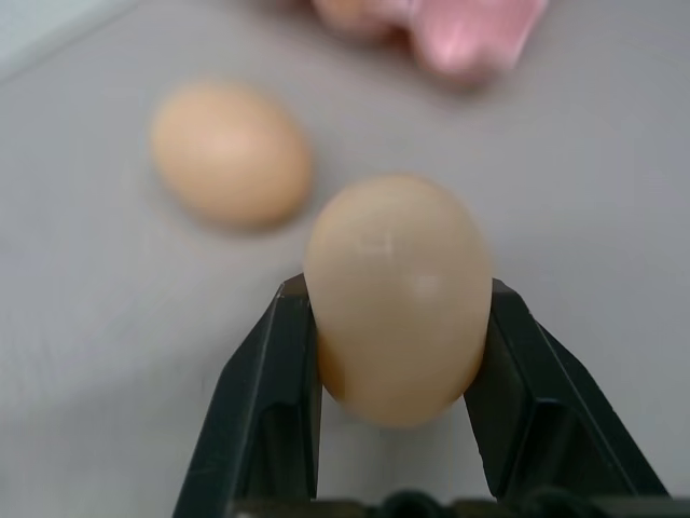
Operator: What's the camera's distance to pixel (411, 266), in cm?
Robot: approximately 7.1 cm
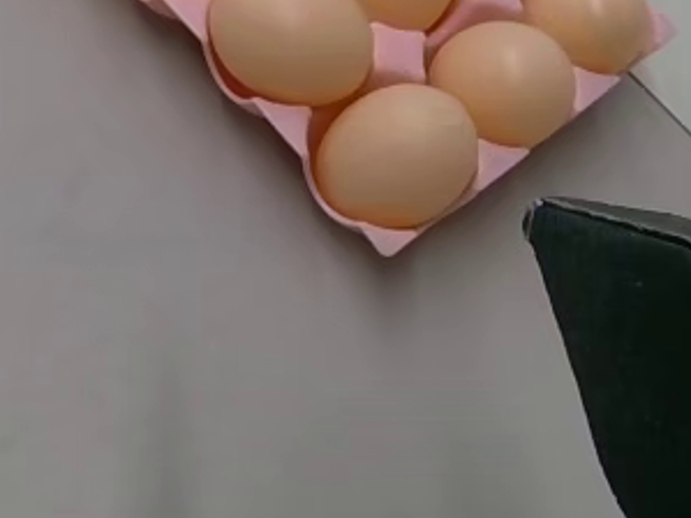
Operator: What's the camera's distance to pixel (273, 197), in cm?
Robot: approximately 27.9 cm
